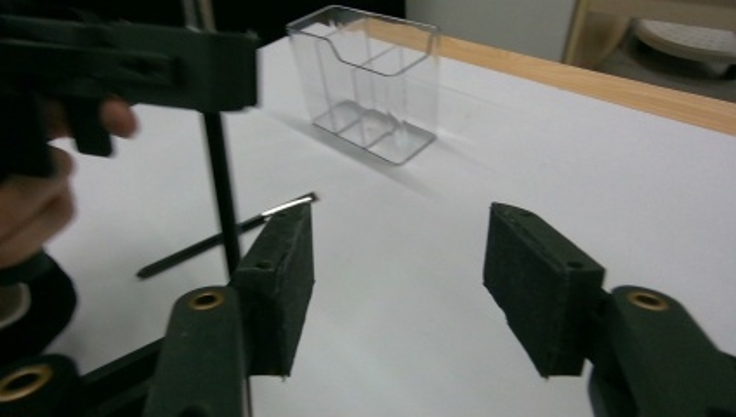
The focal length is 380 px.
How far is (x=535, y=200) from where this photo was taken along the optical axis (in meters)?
0.286

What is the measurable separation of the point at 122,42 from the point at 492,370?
216 mm

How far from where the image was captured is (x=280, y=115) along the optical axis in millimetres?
421

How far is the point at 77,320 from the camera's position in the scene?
25.7 cm

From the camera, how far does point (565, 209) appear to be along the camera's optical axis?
0.910 ft

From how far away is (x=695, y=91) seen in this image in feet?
4.433

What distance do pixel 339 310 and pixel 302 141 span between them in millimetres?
197

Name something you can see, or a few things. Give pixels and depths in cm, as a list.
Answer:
- organizer (374, 82): 28.7 cm

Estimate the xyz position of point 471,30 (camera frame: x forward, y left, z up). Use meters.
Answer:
(1.516, -0.420, 0.718)

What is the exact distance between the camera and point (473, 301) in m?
0.234

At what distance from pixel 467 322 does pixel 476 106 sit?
0.243m

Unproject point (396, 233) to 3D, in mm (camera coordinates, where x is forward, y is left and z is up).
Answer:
(279, -22, -19)

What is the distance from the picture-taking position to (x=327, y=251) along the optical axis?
0.275 meters

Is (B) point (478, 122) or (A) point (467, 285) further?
(B) point (478, 122)

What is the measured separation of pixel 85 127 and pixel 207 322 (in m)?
0.133

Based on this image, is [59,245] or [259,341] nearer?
[259,341]

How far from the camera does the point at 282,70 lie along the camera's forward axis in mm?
504

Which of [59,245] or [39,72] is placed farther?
[59,245]
